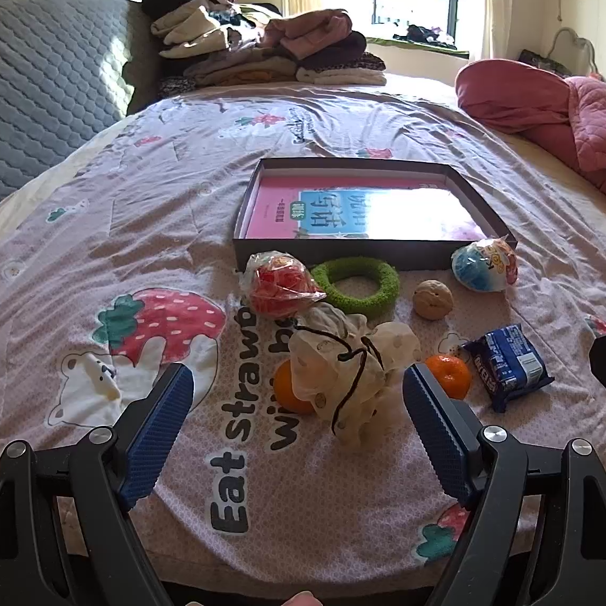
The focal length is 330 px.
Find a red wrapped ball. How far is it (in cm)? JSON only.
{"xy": [279, 288], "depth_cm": 22.8}
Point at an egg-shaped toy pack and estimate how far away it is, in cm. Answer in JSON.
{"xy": [483, 267], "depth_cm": 25.7}
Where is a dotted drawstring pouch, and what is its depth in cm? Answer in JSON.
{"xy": [348, 373], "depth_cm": 17.2}
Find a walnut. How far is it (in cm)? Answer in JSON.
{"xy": [433, 299], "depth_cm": 25.2}
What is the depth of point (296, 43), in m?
1.070
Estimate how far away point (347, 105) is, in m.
0.804
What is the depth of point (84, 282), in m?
0.295
